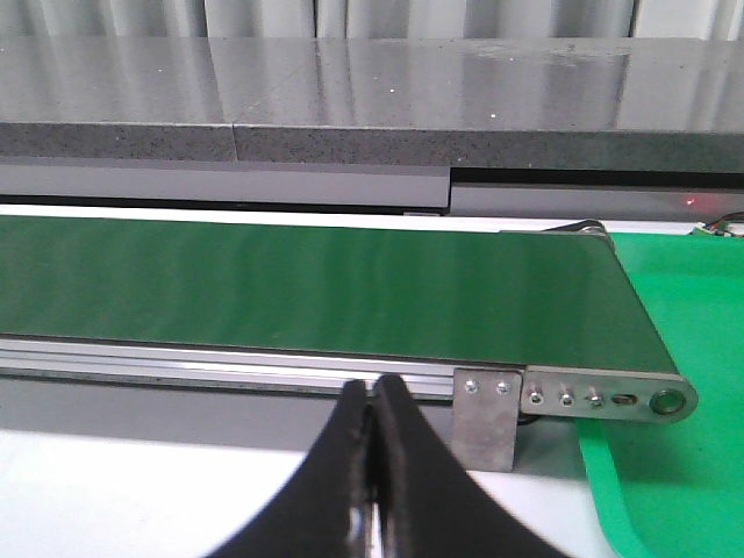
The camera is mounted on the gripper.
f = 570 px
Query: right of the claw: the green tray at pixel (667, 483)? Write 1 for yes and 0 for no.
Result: 1
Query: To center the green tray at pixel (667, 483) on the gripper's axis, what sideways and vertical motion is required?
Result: right 15.4 cm, down 14.3 cm
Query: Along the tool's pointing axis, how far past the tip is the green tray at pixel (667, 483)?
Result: 14.8 cm
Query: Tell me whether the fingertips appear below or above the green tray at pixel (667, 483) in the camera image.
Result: above
